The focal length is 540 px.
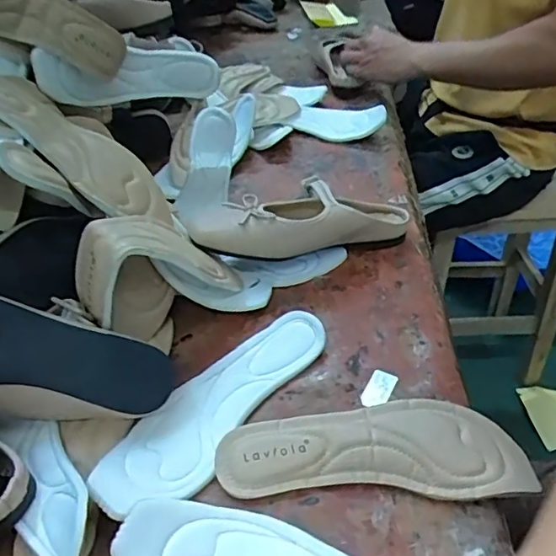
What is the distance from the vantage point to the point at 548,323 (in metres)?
1.191

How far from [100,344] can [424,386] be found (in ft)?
0.864

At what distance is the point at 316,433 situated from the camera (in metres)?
0.399

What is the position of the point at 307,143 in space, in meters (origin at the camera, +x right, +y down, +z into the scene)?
(0.043, -0.197, 0.792)

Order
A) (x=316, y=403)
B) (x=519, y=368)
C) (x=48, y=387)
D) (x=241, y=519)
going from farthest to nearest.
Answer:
(x=519, y=368) → (x=316, y=403) → (x=48, y=387) → (x=241, y=519)

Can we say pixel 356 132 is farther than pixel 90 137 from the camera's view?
Yes

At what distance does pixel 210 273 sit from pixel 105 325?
0.097 m

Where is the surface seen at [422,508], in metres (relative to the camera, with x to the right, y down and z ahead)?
(0.100, 0.159, 0.372)

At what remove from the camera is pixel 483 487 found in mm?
371

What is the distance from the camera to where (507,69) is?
2.400 ft

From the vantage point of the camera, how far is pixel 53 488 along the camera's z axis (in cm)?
37.1

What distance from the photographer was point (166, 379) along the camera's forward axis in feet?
1.420

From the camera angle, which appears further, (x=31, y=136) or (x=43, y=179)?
(x=31, y=136)

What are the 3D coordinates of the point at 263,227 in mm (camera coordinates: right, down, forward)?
(-14, -48, 512)

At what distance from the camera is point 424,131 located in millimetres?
971

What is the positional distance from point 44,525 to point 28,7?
17.87 inches

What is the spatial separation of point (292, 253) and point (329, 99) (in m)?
0.430

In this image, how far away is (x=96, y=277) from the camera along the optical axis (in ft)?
1.382

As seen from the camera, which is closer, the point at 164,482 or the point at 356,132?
the point at 164,482

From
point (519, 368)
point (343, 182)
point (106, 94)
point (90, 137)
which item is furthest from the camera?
point (519, 368)

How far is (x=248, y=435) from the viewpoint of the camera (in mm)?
398

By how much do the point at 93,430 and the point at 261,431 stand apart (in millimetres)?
131

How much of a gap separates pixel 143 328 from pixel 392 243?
282 mm
